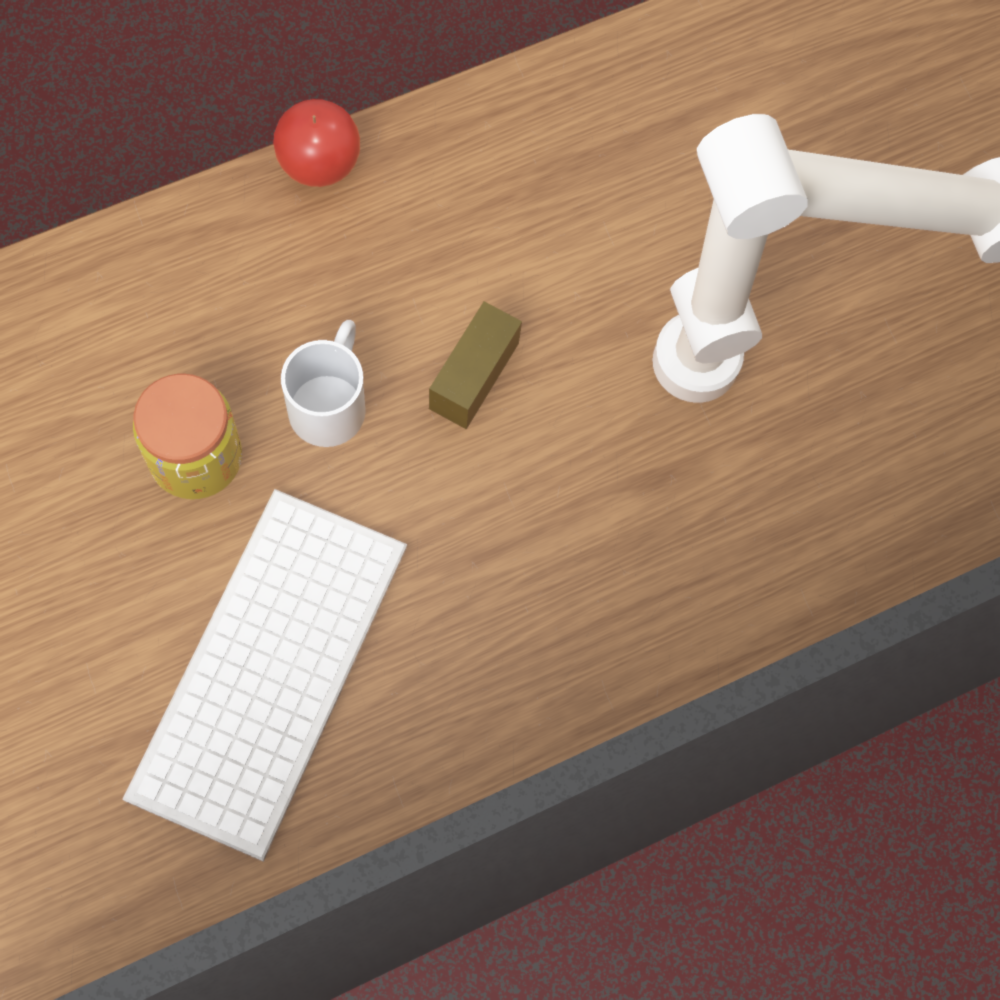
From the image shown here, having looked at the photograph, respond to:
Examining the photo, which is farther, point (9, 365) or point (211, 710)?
point (9, 365)

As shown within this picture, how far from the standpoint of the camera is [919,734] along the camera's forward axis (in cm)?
207.9

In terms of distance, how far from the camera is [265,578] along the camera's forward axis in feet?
4.739

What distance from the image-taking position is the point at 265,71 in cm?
232.9

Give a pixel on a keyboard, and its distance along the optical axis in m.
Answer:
[266, 675], 1.418 m

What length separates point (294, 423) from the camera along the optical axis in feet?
4.855

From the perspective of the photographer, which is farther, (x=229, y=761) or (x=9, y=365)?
(x=9, y=365)

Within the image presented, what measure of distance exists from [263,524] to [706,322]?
42.9cm

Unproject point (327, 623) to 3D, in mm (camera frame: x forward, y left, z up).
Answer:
(1435, 151, -108)

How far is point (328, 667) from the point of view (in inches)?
56.01

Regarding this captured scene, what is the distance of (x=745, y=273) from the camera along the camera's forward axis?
4.286 ft

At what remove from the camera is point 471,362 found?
1.480 metres

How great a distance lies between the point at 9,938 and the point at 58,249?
63.0cm

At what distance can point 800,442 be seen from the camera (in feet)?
5.008

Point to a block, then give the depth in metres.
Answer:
[474, 365], 1.479 metres

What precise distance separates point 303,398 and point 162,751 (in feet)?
1.134

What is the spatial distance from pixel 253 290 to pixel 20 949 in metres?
0.622

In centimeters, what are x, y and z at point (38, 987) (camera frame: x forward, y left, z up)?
(134.7, 37.9, -40.0)

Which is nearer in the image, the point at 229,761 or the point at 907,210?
the point at 907,210
